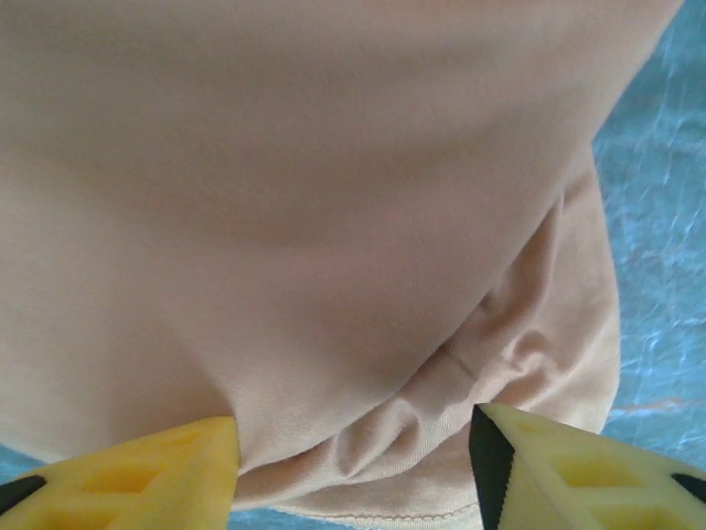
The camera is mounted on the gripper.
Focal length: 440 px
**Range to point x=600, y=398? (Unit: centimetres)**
Around 13.1 cm.

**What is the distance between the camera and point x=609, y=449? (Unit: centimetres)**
Point x=609, y=449 sits about 7.1 cm away.

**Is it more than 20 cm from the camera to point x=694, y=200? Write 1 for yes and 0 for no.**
0

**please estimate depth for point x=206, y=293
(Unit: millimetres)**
It's about 102 mm away.

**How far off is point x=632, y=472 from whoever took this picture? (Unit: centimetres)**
Estimated at 6.5 cm.

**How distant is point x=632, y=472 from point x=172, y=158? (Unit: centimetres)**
Just about 10.1 cm.

